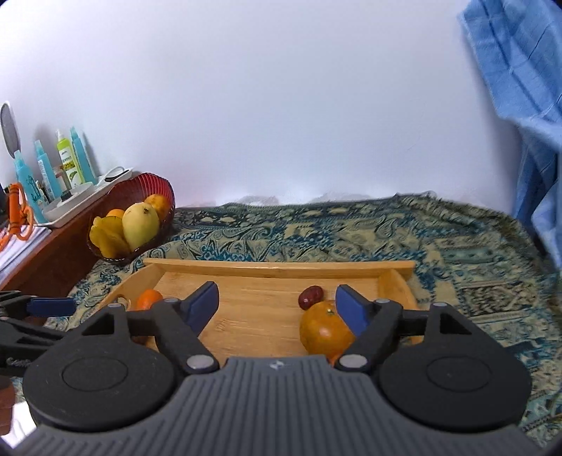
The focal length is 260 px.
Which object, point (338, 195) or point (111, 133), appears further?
point (111, 133)

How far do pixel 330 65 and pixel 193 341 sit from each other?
520 mm

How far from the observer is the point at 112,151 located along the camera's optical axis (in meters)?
0.671

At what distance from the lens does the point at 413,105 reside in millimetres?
433

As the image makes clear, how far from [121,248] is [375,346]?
48.2 centimetres

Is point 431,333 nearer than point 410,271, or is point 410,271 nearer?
point 431,333

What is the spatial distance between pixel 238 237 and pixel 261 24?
42.6 cm

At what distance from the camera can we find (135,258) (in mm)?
431

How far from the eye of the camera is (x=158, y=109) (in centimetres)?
57.0

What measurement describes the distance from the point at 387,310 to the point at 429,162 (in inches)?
20.19

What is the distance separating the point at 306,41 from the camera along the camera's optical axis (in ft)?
1.379

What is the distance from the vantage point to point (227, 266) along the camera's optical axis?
33.3 centimetres

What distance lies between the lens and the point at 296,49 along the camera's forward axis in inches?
17.10

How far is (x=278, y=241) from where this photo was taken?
395 millimetres

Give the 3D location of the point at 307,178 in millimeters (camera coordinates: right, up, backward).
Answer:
(65, 100, -573)

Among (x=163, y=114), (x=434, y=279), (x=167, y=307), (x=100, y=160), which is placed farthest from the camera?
(x=100, y=160)

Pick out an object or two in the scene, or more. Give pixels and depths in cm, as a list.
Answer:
- yellowish orange (324,330): 19.7 cm
- date (310,295): 26.2 cm

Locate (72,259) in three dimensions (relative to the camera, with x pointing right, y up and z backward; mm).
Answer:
(-463, -80, -455)
